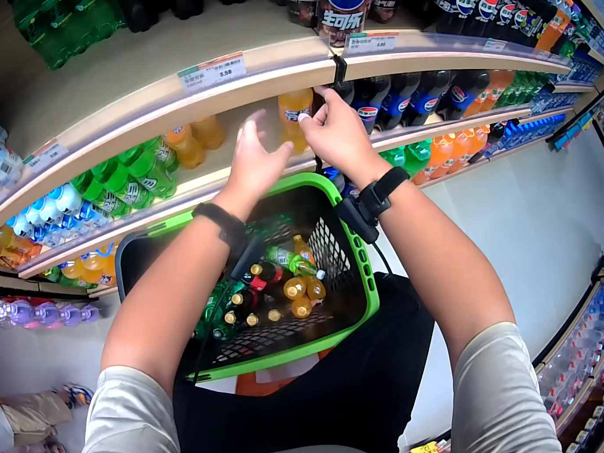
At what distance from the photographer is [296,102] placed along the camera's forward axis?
428 millimetres

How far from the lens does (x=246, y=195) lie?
33.7 centimetres

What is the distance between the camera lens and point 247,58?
0.297m

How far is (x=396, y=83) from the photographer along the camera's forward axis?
476 mm

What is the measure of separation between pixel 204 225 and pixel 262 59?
0.228 m

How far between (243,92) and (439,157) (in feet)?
2.499

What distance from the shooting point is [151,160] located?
0.444m

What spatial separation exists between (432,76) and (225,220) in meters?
0.503

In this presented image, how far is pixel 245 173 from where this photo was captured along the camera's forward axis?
1.122 feet

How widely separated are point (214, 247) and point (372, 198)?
19.1cm

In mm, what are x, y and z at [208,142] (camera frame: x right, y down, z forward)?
(-210, -192, 563)

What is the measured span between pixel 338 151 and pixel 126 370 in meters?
0.338

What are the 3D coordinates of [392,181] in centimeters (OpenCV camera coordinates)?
(10.1, -4.9, 28.5)

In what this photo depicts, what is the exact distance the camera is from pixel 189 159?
538 mm

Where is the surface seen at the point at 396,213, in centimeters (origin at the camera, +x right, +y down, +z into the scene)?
(10.6, -1.3, 29.0)

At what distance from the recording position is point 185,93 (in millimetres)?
278

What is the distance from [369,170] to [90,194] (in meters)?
0.515

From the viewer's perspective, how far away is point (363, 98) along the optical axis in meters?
0.478
